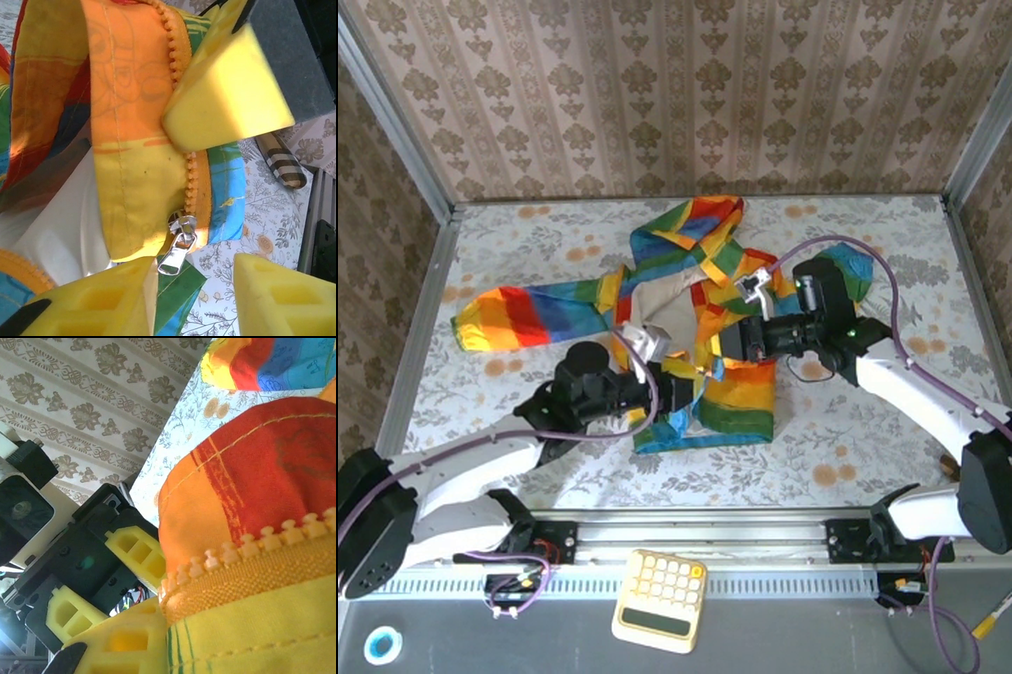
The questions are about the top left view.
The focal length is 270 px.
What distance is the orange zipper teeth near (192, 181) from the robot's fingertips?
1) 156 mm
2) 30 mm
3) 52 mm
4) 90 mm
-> 2) 30 mm
